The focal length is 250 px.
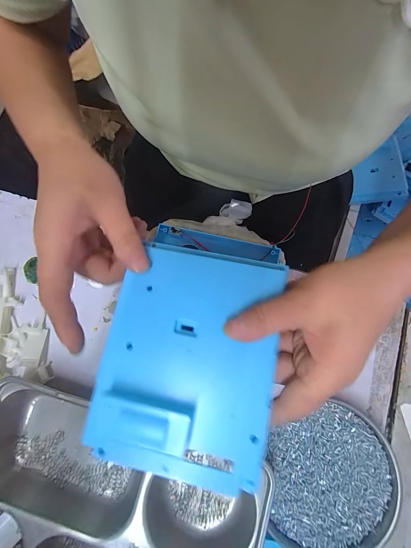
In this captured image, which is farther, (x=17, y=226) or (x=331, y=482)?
(x=17, y=226)

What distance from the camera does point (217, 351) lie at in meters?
0.18

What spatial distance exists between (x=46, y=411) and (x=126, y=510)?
13.0 centimetres

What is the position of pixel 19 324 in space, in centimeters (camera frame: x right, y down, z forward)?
(-22.1, 6.0, 29.5)

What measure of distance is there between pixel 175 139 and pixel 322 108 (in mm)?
124

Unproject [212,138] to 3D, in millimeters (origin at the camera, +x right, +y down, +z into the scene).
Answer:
(6, -119, 219)

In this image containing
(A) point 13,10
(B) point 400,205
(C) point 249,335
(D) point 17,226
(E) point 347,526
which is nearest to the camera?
(C) point 249,335

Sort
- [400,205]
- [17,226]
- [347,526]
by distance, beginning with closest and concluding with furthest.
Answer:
[347,526] → [17,226] → [400,205]

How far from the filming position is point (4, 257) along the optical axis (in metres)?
0.31

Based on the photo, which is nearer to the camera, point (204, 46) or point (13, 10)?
point (204, 46)

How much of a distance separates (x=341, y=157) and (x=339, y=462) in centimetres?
29.4

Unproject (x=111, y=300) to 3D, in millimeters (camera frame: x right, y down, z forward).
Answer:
(-113, 32, 299)

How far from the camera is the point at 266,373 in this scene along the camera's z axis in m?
0.17

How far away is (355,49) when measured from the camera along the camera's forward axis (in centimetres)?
14.9

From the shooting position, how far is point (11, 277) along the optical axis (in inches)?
11.95

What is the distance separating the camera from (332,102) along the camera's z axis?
0.577 feet

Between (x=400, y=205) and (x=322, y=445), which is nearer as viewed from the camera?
(x=322, y=445)

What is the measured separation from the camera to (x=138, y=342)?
18.2 centimetres

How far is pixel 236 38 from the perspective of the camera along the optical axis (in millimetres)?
157

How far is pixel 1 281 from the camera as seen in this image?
29.3 cm

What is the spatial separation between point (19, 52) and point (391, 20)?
0.29 m

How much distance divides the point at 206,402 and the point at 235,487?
5.2 cm

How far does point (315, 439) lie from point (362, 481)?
0.176ft
